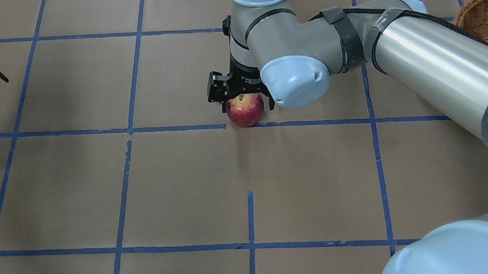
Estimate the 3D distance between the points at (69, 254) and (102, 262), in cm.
6.5
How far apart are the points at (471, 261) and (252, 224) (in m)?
0.602
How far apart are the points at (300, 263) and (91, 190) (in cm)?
41.6
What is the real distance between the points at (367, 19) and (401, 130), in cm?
38.6
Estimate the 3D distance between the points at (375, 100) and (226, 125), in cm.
30.8
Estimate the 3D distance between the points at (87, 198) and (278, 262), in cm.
37.9
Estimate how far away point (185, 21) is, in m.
0.998
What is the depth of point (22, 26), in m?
1.029
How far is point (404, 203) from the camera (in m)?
0.802
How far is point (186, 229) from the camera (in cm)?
80.4
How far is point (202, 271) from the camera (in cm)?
77.2
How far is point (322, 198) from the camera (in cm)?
81.3
